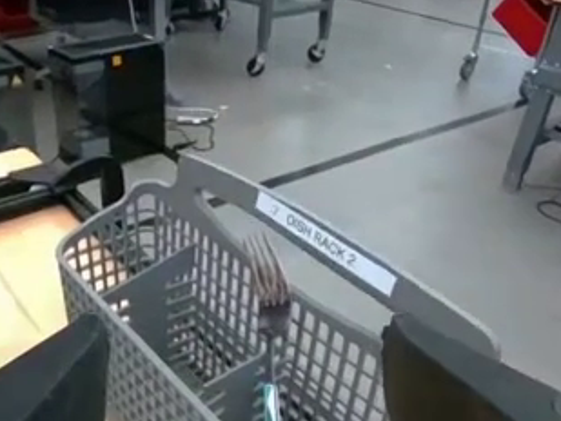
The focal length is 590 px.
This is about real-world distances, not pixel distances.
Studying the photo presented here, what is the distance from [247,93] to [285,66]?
609mm

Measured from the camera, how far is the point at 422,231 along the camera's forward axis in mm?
2350

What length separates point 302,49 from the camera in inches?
172.89

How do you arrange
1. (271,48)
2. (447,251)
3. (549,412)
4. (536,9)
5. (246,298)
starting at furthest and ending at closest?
(271,48), (536,9), (447,251), (246,298), (549,412)

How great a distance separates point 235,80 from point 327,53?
94.8 cm

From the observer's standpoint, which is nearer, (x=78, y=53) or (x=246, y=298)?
(x=246, y=298)

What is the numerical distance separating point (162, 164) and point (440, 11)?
150.71 inches

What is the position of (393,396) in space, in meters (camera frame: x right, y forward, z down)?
(0.018, 0.102, 0.031)

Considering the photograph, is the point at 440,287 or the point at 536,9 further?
the point at 536,9

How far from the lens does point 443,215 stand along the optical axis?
2.476 m

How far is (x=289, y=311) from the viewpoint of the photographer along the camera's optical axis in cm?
35.1

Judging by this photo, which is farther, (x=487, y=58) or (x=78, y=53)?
(x=487, y=58)

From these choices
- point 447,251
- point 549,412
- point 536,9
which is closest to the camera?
point 549,412

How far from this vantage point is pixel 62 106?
2.539m

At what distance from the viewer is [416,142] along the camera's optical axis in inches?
121.76

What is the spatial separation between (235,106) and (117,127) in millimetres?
933

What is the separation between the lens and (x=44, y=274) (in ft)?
1.920

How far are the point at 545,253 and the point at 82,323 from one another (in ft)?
7.920

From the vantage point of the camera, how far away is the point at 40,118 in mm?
2682

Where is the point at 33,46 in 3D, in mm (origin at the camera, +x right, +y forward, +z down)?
(-1436, 3257, -958)

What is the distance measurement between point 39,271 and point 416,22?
5.184 metres

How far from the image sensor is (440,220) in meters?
2.430

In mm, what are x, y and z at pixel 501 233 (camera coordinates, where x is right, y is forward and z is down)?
(826, 2385, 90)
